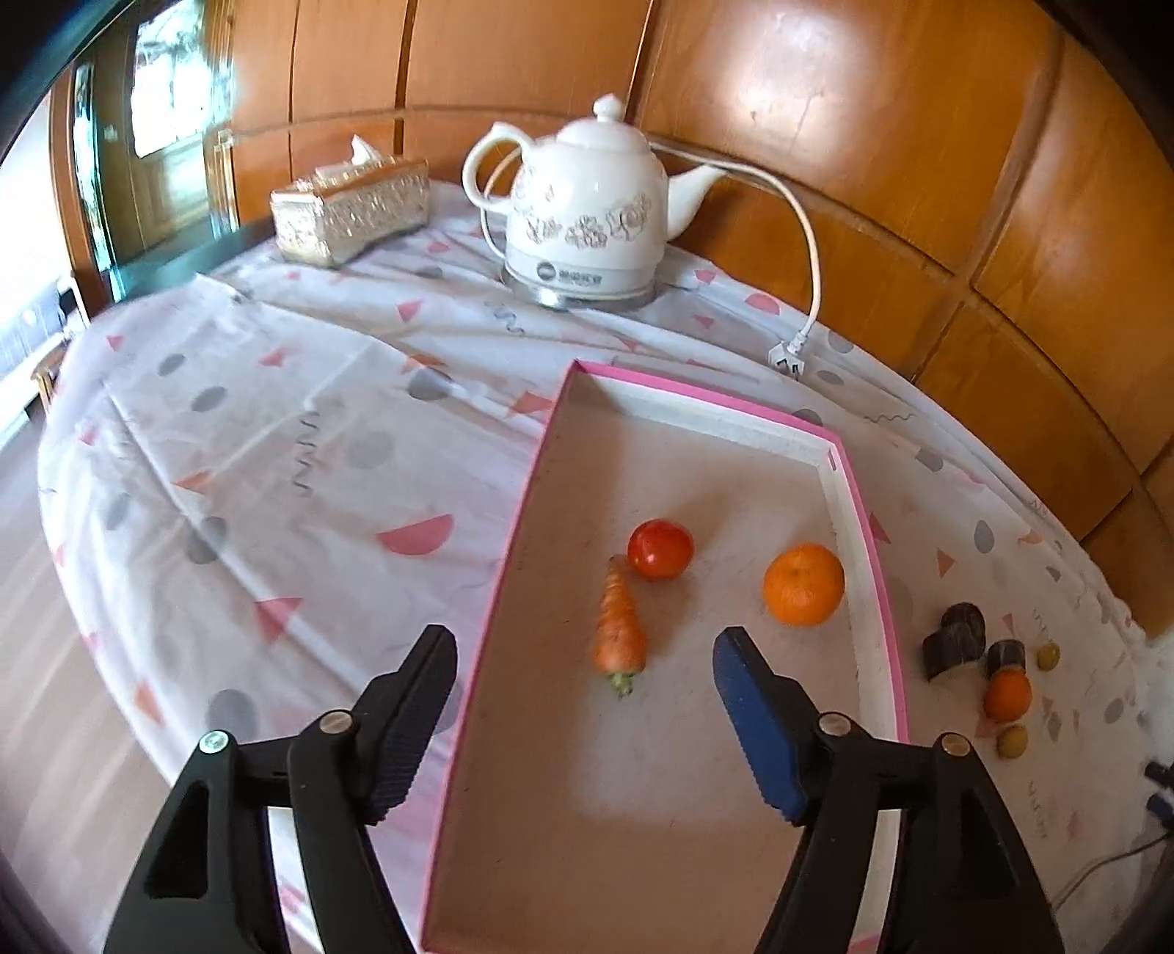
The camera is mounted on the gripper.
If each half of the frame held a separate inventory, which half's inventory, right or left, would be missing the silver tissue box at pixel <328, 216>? right
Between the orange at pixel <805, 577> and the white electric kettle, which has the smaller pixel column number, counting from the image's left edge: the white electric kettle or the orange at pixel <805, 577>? the white electric kettle
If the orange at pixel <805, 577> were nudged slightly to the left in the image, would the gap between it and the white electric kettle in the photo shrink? yes
